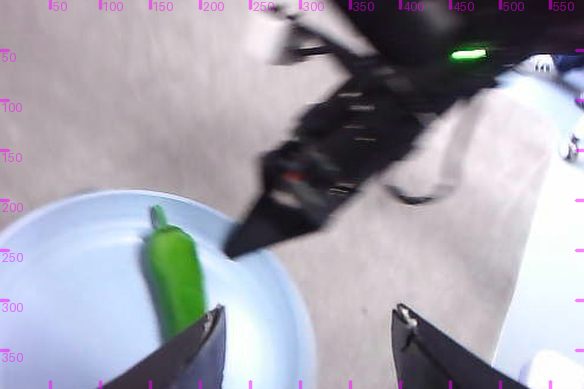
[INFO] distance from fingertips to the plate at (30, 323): 23.4 cm
